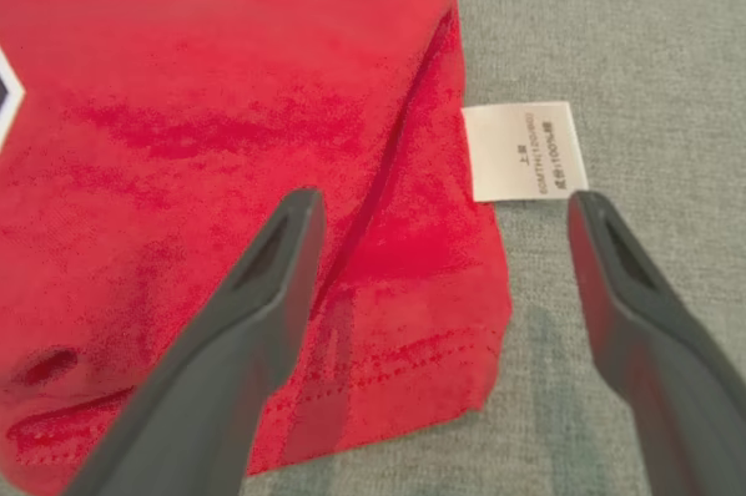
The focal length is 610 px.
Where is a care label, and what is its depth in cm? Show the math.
Location: (523, 131)
Edge pixels: (471, 156), (578, 148)
Span in pixels = √((578 − 471)² + (156 − 148)²) = 107 px
Actual span ≈ 2.9 cm
Depth = focal length × actual span / span in pixels = 610 × 2.9 / 107 = 16.5 cm
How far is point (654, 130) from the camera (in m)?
0.18
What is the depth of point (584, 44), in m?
0.20
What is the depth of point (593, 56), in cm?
19.6
